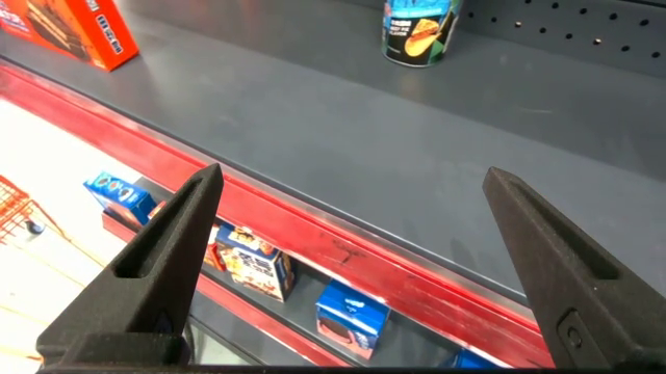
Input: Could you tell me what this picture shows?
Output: Two dark gripper fingers reach over grey store shelves with red front edges, which hold a few colourful food boxes and a cylindrical container.
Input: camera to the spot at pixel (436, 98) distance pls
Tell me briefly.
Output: Somewhere near 12.3 inches.
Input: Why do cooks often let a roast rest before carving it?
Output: Resting helps the meat hold on to its juices when it is cut.
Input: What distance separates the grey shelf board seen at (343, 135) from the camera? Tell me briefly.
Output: Roughly 10.8 inches from the viewpoint.
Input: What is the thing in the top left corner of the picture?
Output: It is an orange-red box of packaged food with a picture of dark snacks on it.
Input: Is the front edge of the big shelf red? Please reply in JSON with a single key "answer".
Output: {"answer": "yes"}
